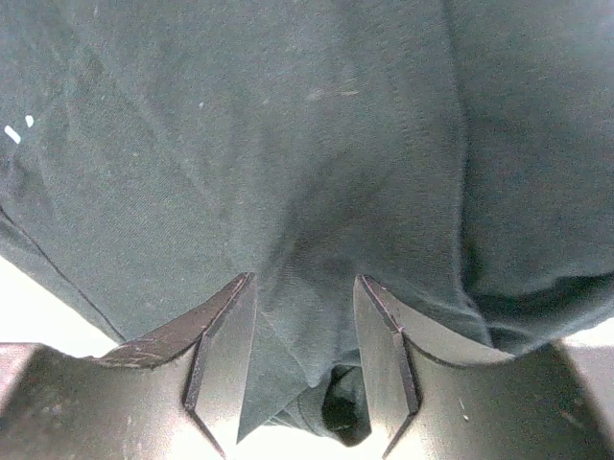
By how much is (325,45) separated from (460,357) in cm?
10.8

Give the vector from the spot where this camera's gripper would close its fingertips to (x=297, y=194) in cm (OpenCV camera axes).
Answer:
(-0.2, -3.5, 1.0)

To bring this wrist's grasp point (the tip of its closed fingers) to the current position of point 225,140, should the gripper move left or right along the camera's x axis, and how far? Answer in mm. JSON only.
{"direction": "left", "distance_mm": 32}

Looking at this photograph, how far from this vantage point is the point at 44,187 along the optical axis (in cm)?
19.5

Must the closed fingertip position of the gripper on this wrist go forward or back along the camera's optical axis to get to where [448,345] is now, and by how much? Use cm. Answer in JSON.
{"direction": "back", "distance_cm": 7.3}

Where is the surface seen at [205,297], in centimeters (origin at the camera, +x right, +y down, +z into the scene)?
(-5.7, 4.0, 22.0)

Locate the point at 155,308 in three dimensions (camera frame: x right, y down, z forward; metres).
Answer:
(-0.092, 0.050, 0.235)

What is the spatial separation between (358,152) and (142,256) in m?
0.14

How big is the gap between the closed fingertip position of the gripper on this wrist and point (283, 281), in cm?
3.7

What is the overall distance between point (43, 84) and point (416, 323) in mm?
181

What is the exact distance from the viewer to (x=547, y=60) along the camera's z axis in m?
0.11

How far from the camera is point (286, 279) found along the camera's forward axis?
0.600ft

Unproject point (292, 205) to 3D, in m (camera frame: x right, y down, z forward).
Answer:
(-0.005, -0.010, 0.162)

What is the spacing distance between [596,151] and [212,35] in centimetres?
13.7

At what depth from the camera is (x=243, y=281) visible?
0.13 m

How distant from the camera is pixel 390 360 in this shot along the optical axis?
8.4cm

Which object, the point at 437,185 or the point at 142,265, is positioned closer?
the point at 437,185

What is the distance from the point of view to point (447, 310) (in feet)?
0.53

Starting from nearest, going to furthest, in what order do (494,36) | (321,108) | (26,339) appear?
(494,36), (321,108), (26,339)

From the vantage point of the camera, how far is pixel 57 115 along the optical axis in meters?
0.17

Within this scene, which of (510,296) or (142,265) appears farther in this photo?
(142,265)

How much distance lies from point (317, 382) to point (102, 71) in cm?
18.6

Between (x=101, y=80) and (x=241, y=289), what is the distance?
10.8cm

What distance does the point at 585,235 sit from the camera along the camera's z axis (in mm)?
130

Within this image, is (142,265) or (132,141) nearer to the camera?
(132,141)

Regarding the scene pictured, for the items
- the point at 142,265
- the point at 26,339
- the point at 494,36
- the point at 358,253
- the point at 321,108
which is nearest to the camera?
the point at 494,36

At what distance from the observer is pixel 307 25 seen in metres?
0.13
